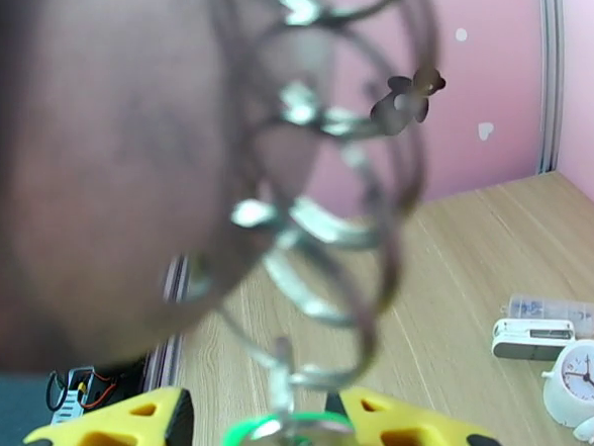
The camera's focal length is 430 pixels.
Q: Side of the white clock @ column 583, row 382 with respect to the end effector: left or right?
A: Right, no doubt.
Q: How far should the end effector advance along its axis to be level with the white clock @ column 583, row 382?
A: Approx. 0.108 meters.
